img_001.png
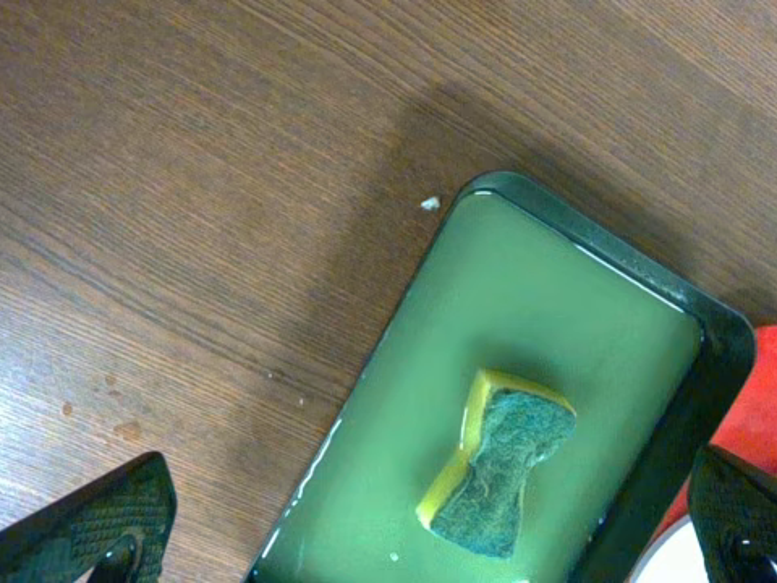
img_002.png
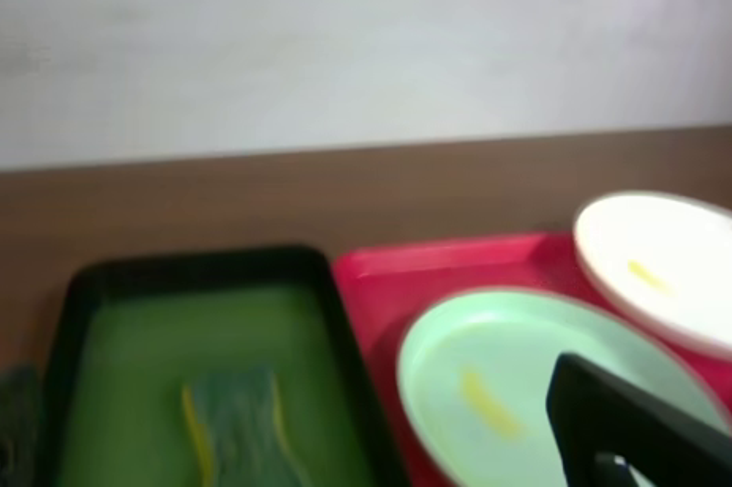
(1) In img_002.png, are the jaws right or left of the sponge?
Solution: right
